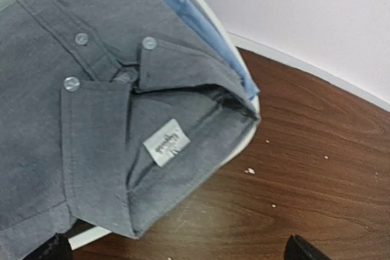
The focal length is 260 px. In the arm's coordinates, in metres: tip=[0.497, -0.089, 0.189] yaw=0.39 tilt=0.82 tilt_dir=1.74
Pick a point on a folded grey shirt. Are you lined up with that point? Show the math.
Folded grey shirt: at (77, 126)
Going straight down, the gripper lands at: (148, 235)
Offset right in the image ≈ -0.056 m
Offset up in the image ≈ 0.075 m
Image right, in the arm's axes = (cos(yaw), sin(yaw)) = (cos(0.39), sin(0.39)) = (0.925, 0.380)
Image up, in the arm's axes = (-sin(yaw), cos(yaw)) = (-0.380, 0.925)
Move = offset right × image right + offset up × image up = -0.056 × (0.925, 0.380) + 0.075 × (-0.380, 0.925) = (-0.080, 0.048) m
New position = tip + move = (0.497, -0.089) + (-0.080, 0.048) = (0.417, -0.041) m
Length of the move = √((-0.080)² + 0.048²) = 0.093 m
Lined up (within 0.02 m)? 0.093 ≥ 0.02, so no
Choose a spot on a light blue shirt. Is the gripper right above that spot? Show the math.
Light blue shirt: at (188, 12)
Going straight down, the gripper lands at: (148, 235)
Offset right in the image ≈ 0.032 m
Offset up in the image ≈ 0.215 m
Image right, in the arm's axes = (cos(yaw), sin(yaw)) = (cos(0.39), sin(0.39)) = (0.925, 0.380)
Image up, in the arm's axes = (-sin(yaw), cos(yaw)) = (-0.380, 0.925)
Move = offset right × image right + offset up × image up = 0.032 × (0.925, 0.380) + 0.215 × (-0.380, 0.925) = (-0.052, 0.211) m
New position = tip + move = (0.497, -0.089) + (-0.052, 0.211) = (0.445, 0.122) m
Length of the move = √((-0.052)² + 0.211²) = 0.217 m
Lined up (within 0.02 m)? 0.217 ≥ 0.02, so no
